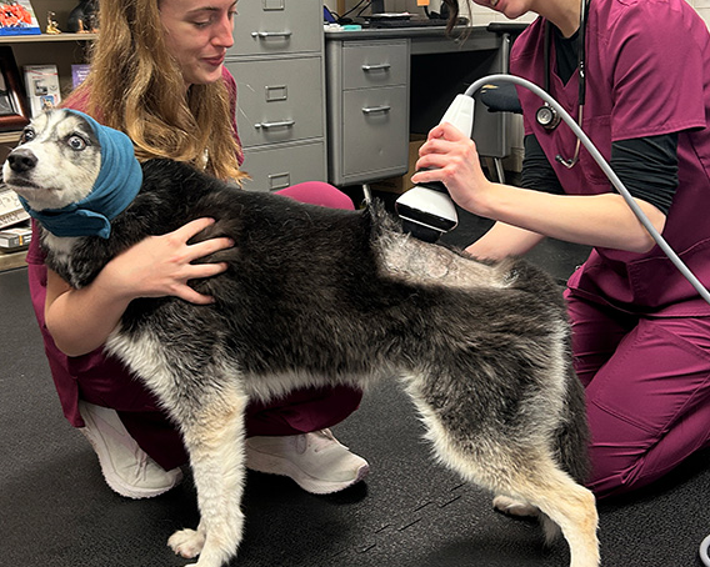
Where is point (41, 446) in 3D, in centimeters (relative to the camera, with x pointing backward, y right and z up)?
(-205, -71, -37)

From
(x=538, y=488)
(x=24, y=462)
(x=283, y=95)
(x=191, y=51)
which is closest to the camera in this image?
(x=538, y=488)

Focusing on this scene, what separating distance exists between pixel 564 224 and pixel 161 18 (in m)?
0.78

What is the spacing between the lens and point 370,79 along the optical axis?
415 cm

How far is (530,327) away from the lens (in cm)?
136

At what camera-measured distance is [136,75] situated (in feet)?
5.02

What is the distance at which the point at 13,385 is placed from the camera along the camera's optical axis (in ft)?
7.84

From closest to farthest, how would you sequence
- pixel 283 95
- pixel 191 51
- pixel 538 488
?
pixel 538 488 < pixel 191 51 < pixel 283 95

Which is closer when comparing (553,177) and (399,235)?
(399,235)

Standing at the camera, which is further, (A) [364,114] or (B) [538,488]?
(A) [364,114]

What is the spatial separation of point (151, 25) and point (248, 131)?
225cm

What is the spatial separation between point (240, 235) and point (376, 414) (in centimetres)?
86

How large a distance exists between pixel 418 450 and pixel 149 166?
2.88 feet

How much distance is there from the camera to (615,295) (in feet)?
6.00

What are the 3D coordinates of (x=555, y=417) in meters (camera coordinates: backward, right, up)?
(-1.36, 0.30, -0.20)

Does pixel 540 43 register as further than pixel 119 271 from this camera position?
Yes

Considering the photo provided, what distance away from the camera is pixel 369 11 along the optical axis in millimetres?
4897

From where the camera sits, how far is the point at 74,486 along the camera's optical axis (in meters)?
1.86

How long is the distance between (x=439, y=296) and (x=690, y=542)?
2.18 ft

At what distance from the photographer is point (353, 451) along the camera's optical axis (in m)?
1.98

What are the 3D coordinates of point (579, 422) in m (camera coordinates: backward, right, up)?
(-1.40, 0.35, -0.22)

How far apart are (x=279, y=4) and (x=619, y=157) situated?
262 centimetres

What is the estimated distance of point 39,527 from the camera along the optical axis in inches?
67.0
